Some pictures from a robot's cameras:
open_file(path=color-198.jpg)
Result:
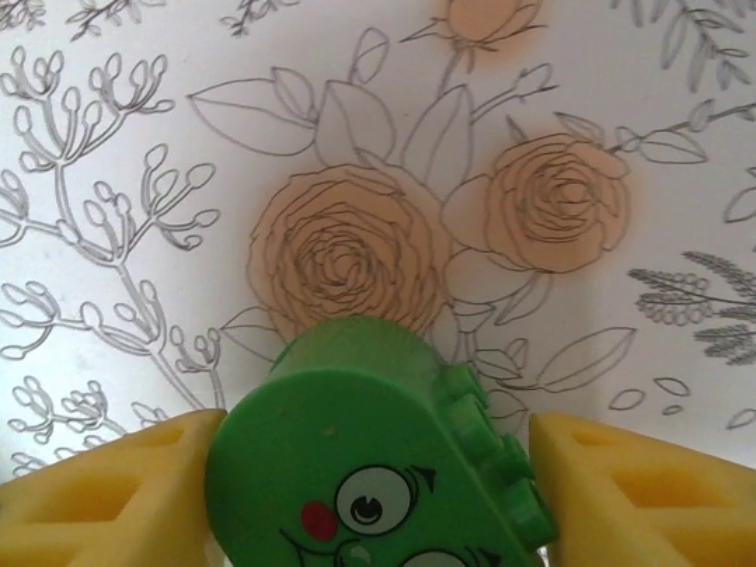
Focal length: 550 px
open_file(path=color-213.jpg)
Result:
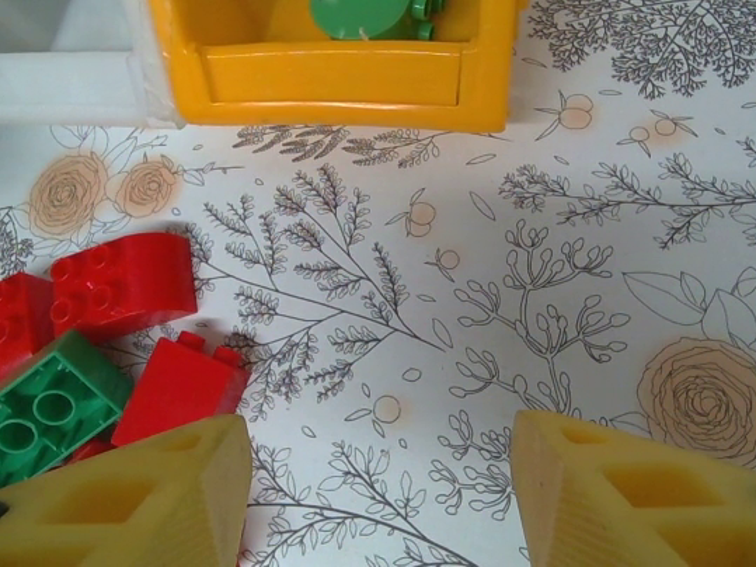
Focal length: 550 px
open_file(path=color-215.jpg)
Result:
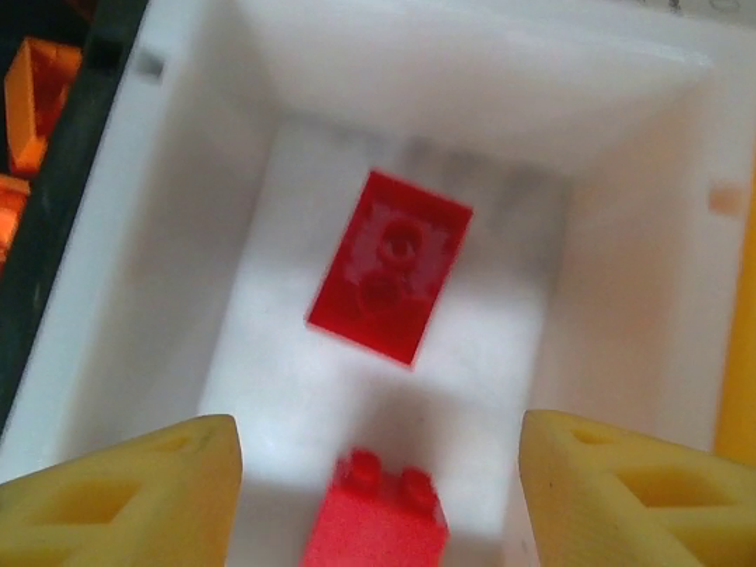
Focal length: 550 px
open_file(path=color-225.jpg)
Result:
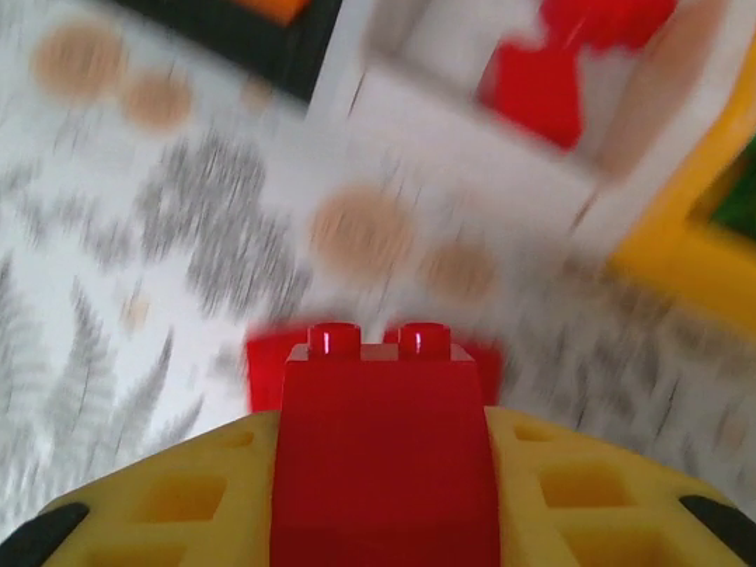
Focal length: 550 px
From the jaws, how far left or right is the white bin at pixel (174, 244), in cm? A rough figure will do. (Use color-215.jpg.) 5 left
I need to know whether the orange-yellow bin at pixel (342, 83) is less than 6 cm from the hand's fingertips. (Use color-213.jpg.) nope
